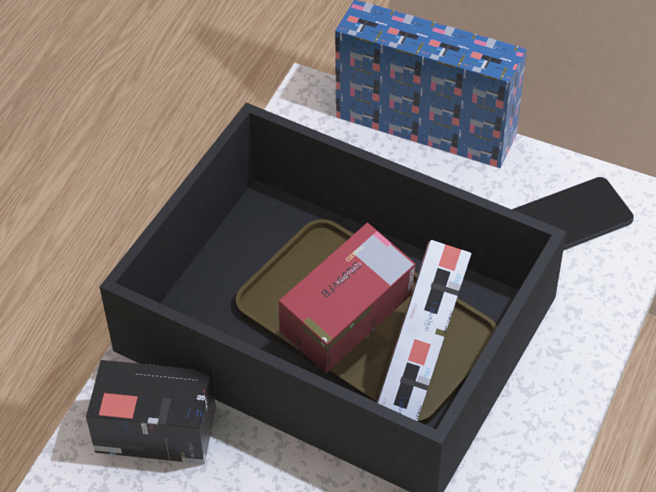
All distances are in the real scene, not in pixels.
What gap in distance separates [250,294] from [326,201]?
15.4 cm

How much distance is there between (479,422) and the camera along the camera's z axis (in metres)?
1.662

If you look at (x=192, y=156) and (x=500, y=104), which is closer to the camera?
(x=500, y=104)

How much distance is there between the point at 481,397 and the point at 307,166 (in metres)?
0.368

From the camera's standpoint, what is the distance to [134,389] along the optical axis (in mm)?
1631

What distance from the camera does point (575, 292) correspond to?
70.48 inches

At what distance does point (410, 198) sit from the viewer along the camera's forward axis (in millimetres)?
1769

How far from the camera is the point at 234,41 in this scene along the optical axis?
120.53 inches

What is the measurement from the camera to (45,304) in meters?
2.678

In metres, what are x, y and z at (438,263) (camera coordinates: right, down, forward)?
(0.114, 0.018, 1.637)

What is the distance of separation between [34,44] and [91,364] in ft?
2.518

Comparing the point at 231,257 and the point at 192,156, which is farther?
the point at 192,156

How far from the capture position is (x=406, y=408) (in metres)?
1.631

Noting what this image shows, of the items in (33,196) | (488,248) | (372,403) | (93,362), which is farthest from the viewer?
(33,196)

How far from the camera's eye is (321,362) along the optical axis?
63.62 inches

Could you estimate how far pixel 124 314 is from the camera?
1.671 m

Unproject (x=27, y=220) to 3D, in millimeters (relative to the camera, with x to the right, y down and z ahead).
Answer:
(-531, -44, 2791)

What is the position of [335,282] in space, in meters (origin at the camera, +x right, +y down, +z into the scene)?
(0.008, 0.037, 1.600)

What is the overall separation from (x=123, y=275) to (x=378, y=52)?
0.413 metres

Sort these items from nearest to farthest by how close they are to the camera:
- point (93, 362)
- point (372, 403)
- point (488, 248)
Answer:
point (372, 403)
point (488, 248)
point (93, 362)

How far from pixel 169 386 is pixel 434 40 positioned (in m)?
0.518

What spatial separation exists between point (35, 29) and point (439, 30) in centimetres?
144.4
